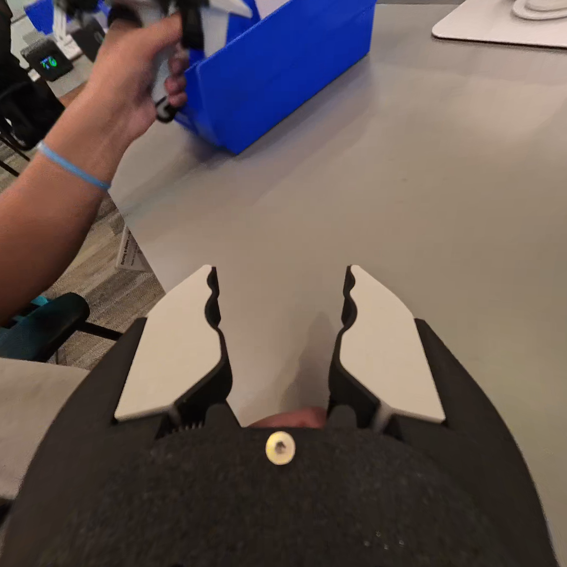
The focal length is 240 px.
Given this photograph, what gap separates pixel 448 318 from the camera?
0.16 metres

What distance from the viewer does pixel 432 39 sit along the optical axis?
0.33 meters

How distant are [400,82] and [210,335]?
39.4cm

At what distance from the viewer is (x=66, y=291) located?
57.49 inches

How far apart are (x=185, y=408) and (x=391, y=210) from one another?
0.729 feet

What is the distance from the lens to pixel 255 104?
29.1 cm

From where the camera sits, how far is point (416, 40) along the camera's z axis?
1.112 ft

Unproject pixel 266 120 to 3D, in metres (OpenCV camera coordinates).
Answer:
(-0.022, -0.217, 0.316)

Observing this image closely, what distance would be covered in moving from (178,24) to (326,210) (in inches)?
9.90

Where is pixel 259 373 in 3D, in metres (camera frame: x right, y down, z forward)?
(-0.018, 0.068, 0.180)

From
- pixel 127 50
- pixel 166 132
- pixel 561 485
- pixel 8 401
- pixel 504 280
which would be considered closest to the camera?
pixel 561 485

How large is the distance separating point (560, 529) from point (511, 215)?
190 millimetres

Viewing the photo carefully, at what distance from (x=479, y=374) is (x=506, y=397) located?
0.02 m

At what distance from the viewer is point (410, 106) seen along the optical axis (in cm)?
27.7

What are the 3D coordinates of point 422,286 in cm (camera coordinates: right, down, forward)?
(10.4, 0.3, 17.8)

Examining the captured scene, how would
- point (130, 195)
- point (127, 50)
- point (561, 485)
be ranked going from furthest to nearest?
point (130, 195) → point (127, 50) → point (561, 485)

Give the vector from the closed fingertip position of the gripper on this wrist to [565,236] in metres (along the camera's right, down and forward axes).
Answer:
(0.200, -0.023, 0.025)

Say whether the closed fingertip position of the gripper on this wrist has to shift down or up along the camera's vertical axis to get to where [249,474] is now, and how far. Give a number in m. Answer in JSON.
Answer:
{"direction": "down", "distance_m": 0.046}

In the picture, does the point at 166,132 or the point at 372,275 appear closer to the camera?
the point at 372,275

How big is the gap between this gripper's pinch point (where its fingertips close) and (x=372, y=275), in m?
0.09

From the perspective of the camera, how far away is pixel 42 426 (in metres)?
0.19

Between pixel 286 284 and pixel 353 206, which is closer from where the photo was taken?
pixel 286 284

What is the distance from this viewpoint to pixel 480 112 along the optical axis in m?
0.24

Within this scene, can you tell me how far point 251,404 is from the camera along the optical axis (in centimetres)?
17.1

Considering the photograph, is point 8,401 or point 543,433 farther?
point 8,401

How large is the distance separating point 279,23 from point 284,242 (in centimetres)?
23.7

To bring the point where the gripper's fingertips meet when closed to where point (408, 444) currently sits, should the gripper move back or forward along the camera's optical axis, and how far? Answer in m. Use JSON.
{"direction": "back", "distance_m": 0.090}
